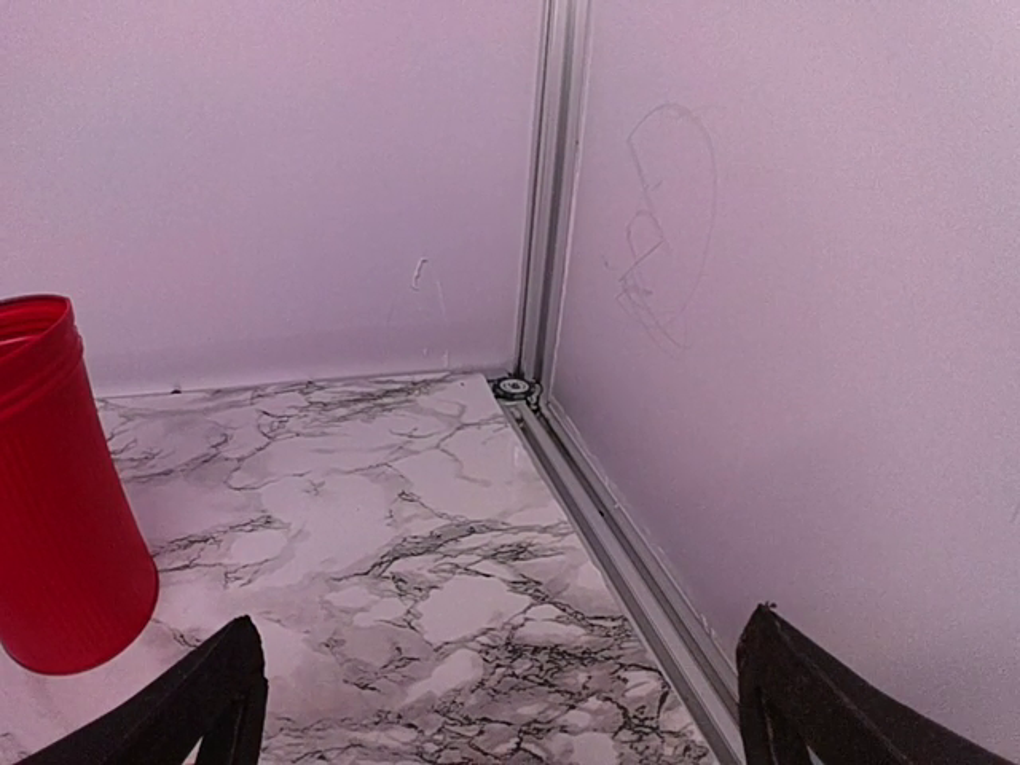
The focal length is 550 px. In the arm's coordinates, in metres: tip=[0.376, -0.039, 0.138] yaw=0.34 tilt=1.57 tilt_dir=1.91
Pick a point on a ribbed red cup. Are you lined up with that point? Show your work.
Ribbed red cup: at (80, 582)
Spot straight below the gripper: below the picture
Offset right in the picture ≈ -0.177 m
Offset up in the picture ≈ 0.064 m
Picture right, in the arm's axes = (cos(yaw), sin(yaw)) = (cos(0.34), sin(0.34)) = (0.943, 0.333)
Picture up, in the arm's axes = (-sin(yaw), cos(yaw)) = (-0.333, 0.943)
Move = offset right · picture right + offset up · picture up = -0.177 · (0.943, 0.333) + 0.064 · (-0.333, 0.943) = (-0.188, 0.001) m
New position = tip + move = (0.376, -0.039) + (-0.188, 0.001) = (0.188, -0.038) m
Distance to move = √((-0.188)² + 0.001²) = 0.188 m
Lined up (within 0.02 m)? 0.188 ≥ 0.02, so no
